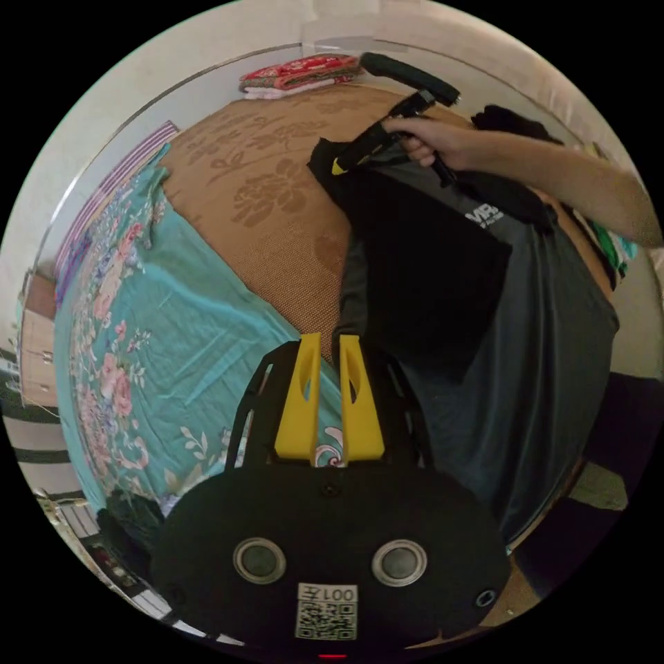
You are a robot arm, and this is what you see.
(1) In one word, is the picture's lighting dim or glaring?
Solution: Dim
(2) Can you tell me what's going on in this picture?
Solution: A fisheye view shows a black and yellow gripper over a brown patterned surface with a teal floral cloth and dark garments spread on it, while a person's hand holds a second similar device.
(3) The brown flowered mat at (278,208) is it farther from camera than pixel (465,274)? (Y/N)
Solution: Y
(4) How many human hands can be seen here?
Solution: There is one human hand in view.
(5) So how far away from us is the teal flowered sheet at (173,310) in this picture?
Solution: 9.1 inches
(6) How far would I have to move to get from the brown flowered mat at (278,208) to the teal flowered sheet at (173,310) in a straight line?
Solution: 9.0 inches
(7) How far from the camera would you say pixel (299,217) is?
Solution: 10.0 inches
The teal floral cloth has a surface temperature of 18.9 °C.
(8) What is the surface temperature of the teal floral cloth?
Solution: The teal floral cloth's surface temperature is 18.9 °C.
